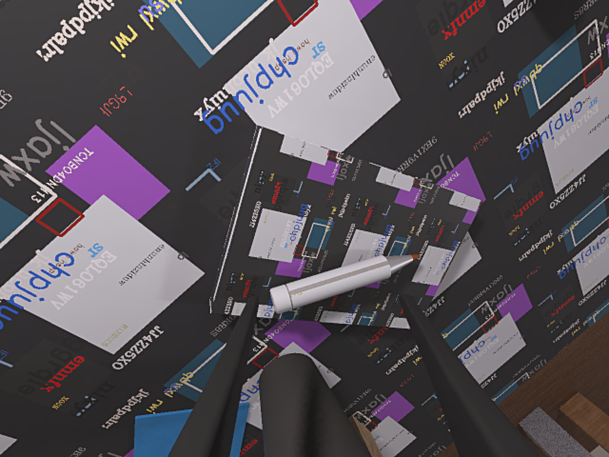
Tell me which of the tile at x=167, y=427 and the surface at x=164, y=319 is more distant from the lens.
That's the tile at x=167, y=427.
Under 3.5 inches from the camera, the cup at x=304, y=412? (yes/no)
No
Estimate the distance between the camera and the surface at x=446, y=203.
About 9.0 inches.
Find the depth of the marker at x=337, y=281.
The depth is 8.1 inches.
